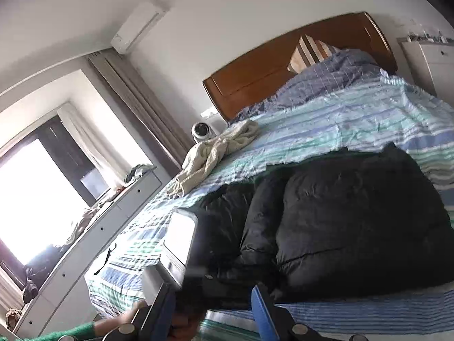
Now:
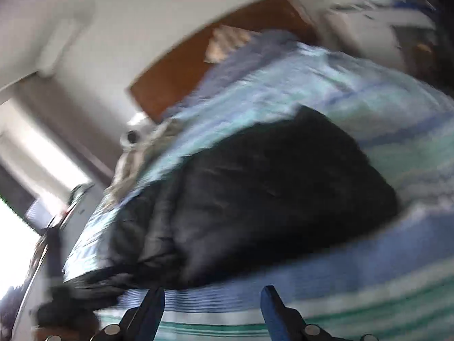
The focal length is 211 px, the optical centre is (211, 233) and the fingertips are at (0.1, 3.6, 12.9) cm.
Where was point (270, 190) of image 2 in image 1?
[369, 228]
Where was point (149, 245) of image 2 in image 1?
[244, 254]
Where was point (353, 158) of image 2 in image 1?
[435, 209]
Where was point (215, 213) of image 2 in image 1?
[315, 238]
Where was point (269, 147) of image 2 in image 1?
[367, 183]
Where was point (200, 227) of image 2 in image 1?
[299, 249]
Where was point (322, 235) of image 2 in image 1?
[403, 278]
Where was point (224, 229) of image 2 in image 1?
[322, 257]
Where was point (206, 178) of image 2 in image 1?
[305, 197]
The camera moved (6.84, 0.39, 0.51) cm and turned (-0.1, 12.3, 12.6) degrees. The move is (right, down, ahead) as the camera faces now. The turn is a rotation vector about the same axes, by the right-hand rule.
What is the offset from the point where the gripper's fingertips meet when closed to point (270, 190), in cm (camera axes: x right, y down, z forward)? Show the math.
Match in image 1: (369, 228)
Lens distortion: too large to triangulate
Depth by eye ≈ 22.7 cm
Right of the camera ≈ 6.7 cm
Down from the camera ≈ -4.8 cm
From the fingertips = (right, down, depth) - fingertips = (6.7, -4.8, 22.7) - (0.1, 3.6, 12.9) = (6.6, -8.4, 9.8) cm
Between the fingers? no
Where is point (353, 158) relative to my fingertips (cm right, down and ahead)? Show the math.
Match in image 1: (435, 209)
Lens distortion: too large to triangulate
Depth by eye ≈ 19.2 cm
Right of the camera ≈ 16.5 cm
Down from the camera ≈ -8.7 cm
From the fingertips = (right, down, depth) - fingertips = (16.5, -8.7, 19.2) - (0.1, 3.6, 12.9) = (16.4, -12.3, 6.3) cm
Between the fingers? no
